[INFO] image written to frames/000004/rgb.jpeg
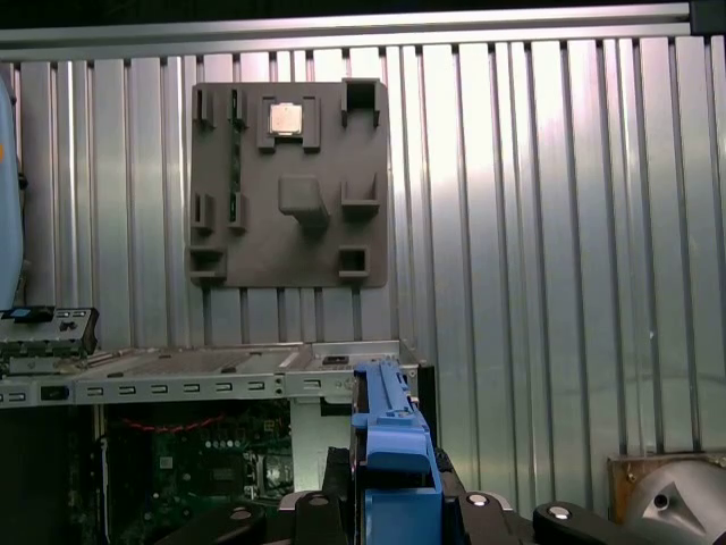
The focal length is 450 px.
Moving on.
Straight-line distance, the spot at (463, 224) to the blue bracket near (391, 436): 15.0 inches.
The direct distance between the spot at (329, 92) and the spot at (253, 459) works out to 15.2 inches.
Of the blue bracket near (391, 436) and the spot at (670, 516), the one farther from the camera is the spot at (670, 516).
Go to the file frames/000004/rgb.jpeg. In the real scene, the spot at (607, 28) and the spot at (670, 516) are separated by 19.9 inches, point to point.
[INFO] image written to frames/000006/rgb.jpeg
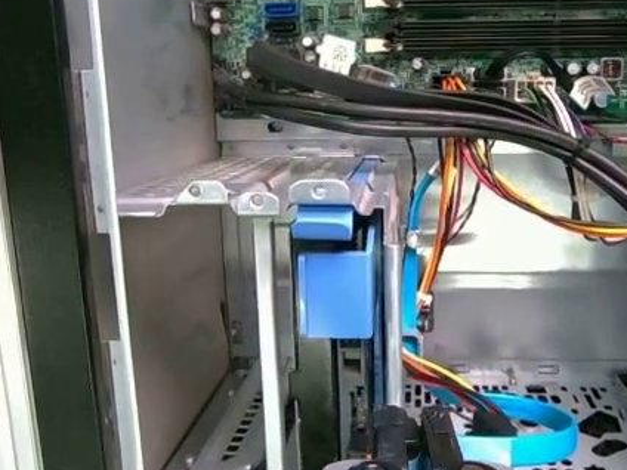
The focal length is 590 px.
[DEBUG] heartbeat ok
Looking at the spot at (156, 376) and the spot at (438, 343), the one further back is the spot at (438, 343).
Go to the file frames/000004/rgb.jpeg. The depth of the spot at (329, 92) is 18.6 inches.
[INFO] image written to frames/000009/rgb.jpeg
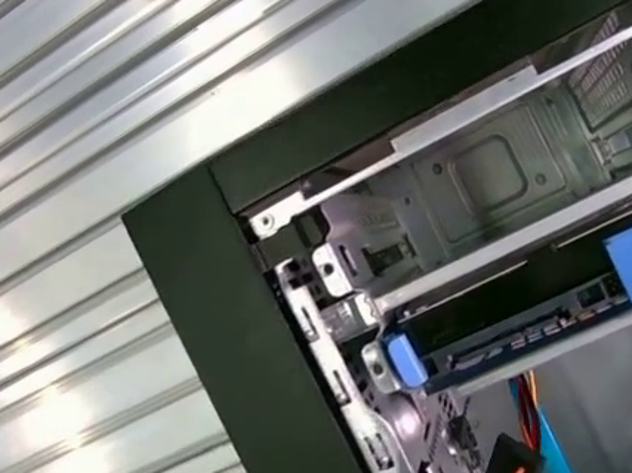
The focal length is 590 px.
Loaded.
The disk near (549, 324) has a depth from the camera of 7.0 inches.
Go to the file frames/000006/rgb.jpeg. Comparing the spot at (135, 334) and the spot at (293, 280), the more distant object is the spot at (135, 334).
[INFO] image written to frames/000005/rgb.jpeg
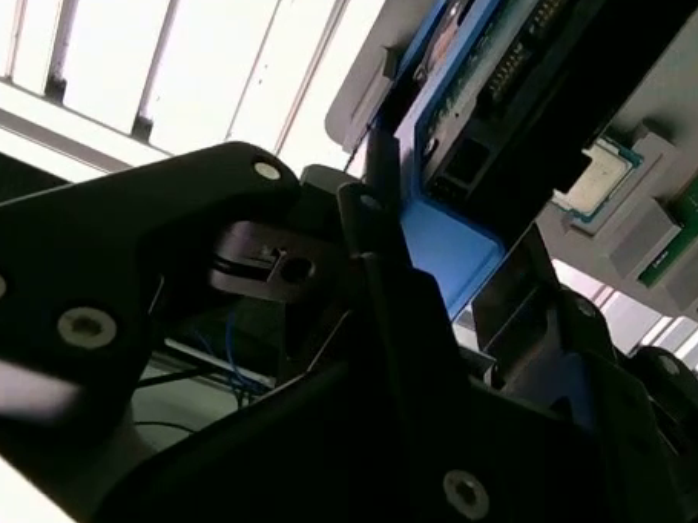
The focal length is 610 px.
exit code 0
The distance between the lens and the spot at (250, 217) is 4.0 inches.
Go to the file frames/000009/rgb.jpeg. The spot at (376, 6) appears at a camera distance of 13.3 inches.
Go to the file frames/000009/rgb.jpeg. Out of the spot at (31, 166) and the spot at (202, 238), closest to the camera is the spot at (202, 238).
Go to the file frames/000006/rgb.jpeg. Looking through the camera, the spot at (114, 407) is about 7.2 inches away.
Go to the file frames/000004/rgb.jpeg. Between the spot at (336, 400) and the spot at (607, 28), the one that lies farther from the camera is the spot at (607, 28).
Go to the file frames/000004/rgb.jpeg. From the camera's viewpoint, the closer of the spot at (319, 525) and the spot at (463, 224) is the spot at (319, 525).
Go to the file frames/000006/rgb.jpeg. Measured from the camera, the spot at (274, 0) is 11.4 inches away.
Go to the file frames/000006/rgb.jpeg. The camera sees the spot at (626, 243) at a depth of 12.1 inches.
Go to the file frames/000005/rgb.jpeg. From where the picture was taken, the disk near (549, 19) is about 3.9 inches away.
